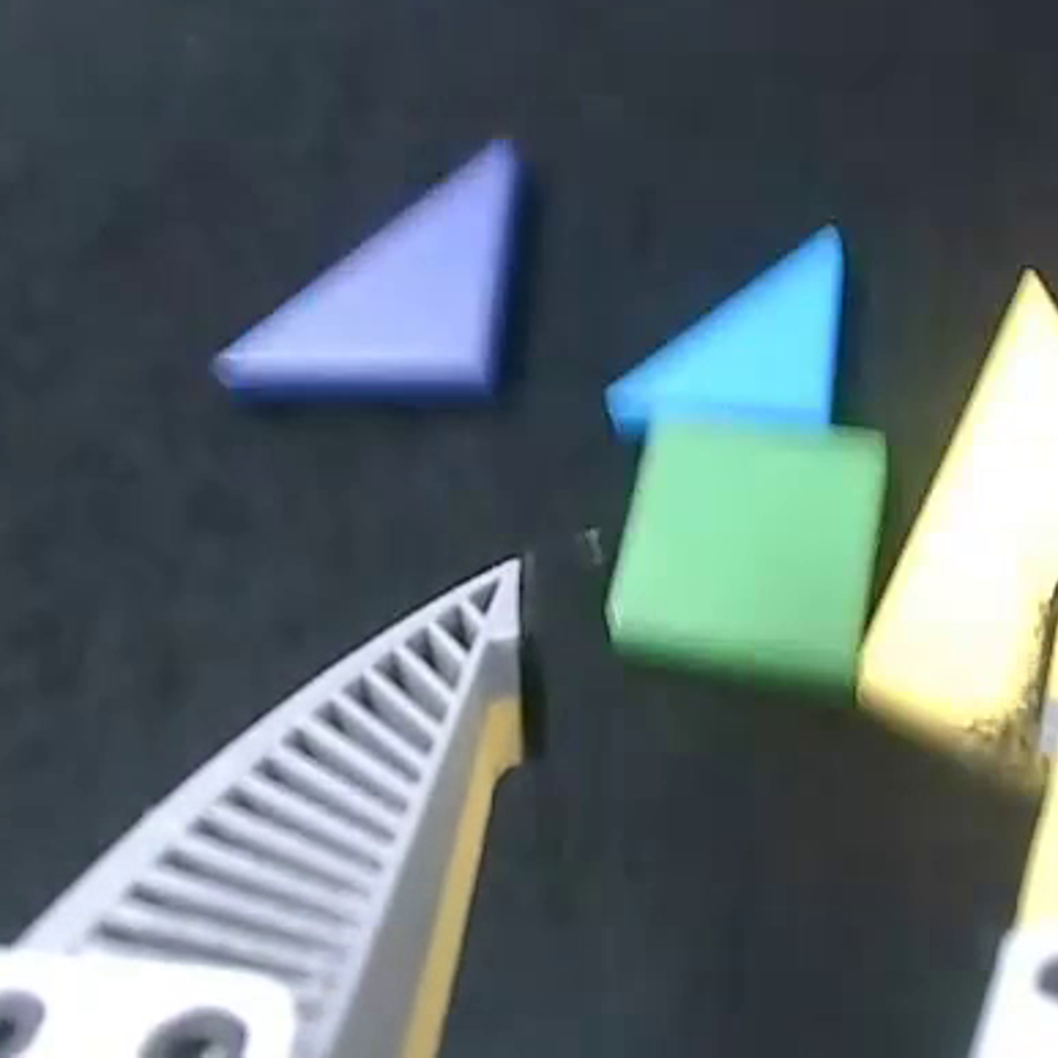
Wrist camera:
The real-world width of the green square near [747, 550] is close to 3.5 centimetres.
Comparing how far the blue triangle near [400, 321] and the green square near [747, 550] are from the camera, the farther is the blue triangle.
